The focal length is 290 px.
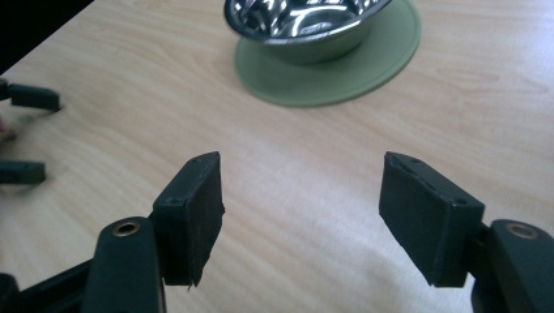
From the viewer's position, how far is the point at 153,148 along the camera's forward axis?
0.24 metres

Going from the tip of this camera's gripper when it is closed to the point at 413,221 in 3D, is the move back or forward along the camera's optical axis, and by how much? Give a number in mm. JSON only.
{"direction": "back", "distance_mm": 31}

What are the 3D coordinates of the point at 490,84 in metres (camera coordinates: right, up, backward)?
(0.138, 0.047, -0.182)

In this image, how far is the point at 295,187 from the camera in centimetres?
18.2

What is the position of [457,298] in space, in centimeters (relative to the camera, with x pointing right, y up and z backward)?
(8.3, -6.5, -12.9)

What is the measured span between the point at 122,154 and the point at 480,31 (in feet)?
0.98

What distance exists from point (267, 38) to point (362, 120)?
0.279 ft

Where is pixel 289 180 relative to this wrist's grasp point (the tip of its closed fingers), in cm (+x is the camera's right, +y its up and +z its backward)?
(0.0, -0.9, -7.4)

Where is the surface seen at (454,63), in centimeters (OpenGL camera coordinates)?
(12.5, 6.6, -19.8)

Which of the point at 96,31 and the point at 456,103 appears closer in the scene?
the point at 456,103

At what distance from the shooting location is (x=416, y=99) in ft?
0.63

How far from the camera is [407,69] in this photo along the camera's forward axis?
0.21 metres

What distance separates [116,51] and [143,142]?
6.83 inches

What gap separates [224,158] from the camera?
0.692 ft

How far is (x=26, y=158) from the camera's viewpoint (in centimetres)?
28.1

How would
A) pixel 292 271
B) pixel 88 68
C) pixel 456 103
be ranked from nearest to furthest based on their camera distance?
pixel 292 271
pixel 456 103
pixel 88 68

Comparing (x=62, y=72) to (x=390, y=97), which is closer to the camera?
(x=390, y=97)

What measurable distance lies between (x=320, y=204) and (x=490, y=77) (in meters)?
0.14

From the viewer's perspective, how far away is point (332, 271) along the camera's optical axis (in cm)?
15.0

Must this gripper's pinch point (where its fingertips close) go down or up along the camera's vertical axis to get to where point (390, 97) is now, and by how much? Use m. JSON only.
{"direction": "up", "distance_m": 0.048}

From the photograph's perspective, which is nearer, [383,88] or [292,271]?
[292,271]

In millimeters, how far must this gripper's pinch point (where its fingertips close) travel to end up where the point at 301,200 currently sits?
68

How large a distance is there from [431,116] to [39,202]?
31.6 cm

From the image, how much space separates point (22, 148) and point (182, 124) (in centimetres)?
19.1

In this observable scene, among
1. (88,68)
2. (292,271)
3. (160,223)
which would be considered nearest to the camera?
(160,223)

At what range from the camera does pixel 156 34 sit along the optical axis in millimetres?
340

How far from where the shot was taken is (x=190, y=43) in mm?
307
